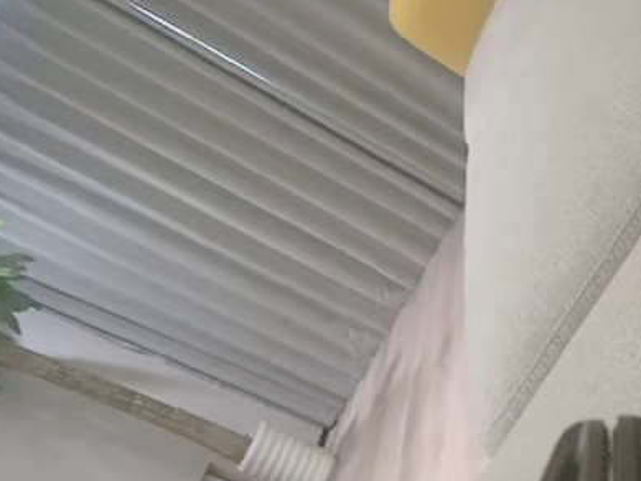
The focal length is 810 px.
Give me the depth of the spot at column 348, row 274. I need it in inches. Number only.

162.8

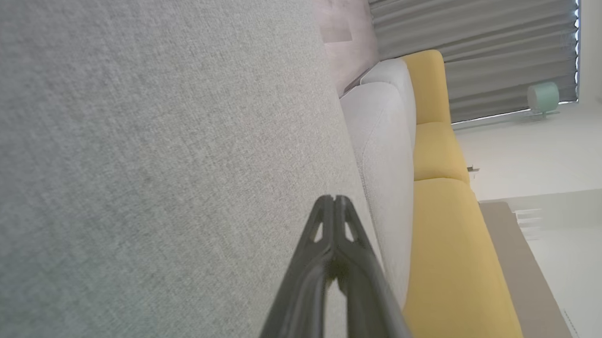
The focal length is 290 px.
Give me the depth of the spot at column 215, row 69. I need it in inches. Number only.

7.2

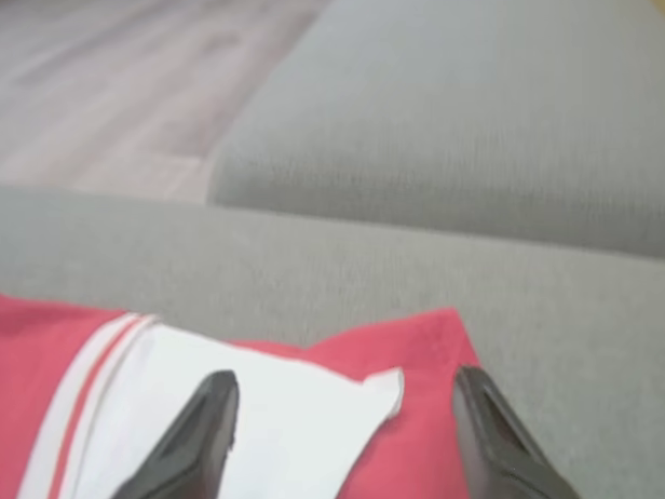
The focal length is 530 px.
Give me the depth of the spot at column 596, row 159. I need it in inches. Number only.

18.1

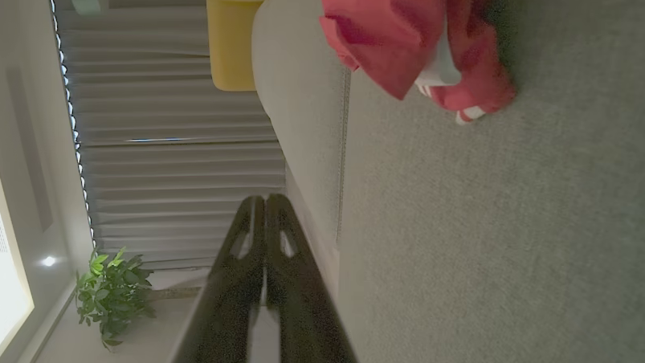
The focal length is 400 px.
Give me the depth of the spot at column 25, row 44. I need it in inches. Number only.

120.7

